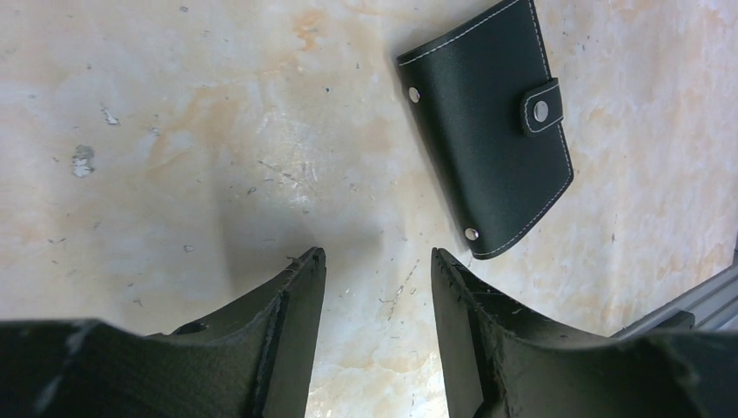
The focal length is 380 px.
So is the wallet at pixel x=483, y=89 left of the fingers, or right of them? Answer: Right for the wallet at pixel x=483, y=89.
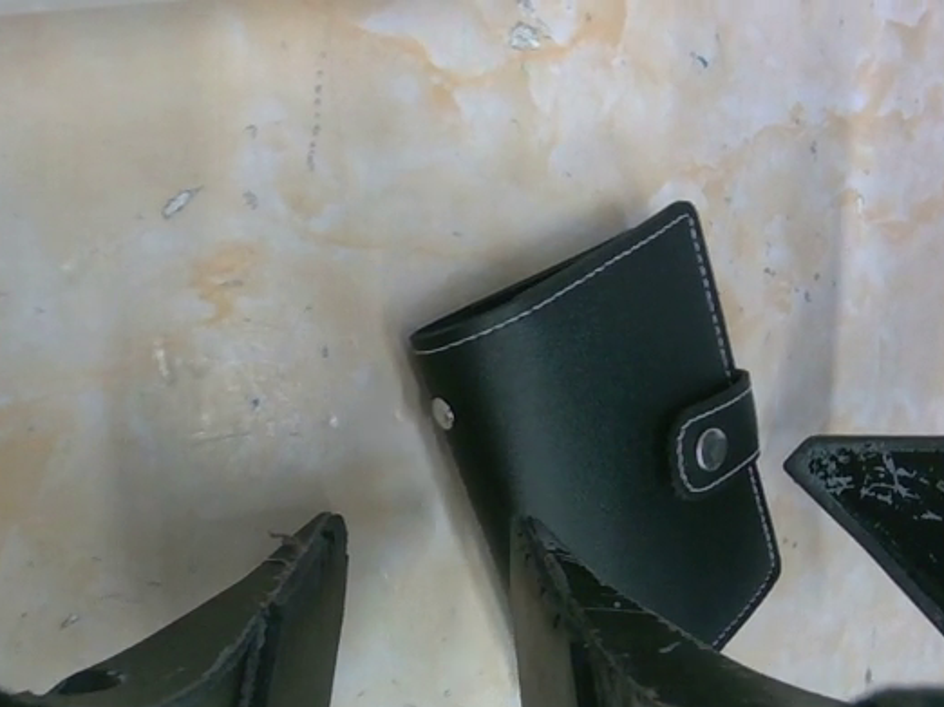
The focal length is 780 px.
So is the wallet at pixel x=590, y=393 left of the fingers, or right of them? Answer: Right for the wallet at pixel x=590, y=393.
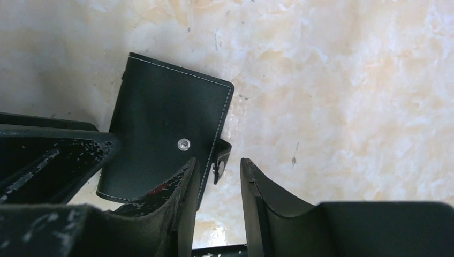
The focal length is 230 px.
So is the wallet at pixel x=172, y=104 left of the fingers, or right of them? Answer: Left for the wallet at pixel x=172, y=104.
